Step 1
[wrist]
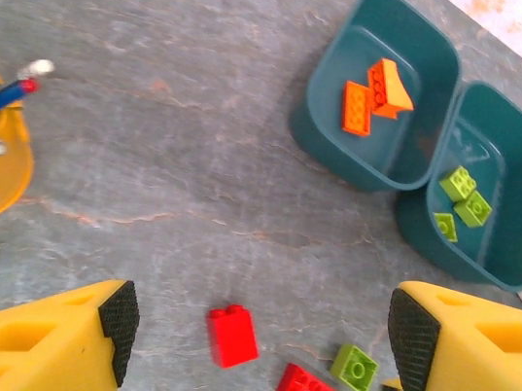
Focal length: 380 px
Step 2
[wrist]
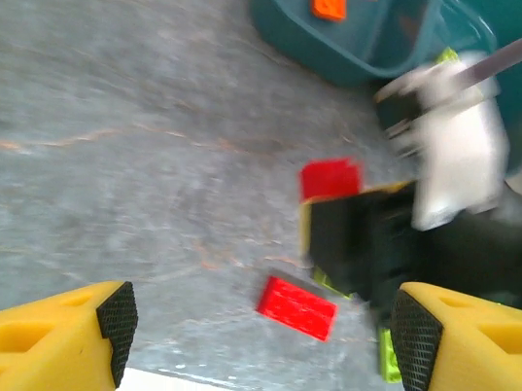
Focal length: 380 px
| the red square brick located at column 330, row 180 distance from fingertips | 17.1 centimetres |
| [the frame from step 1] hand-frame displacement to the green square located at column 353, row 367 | right 8.3 centimetres, down 25.2 centimetres and forward 16.3 centimetres |
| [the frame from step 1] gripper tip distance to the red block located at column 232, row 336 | 24.4 centimetres |
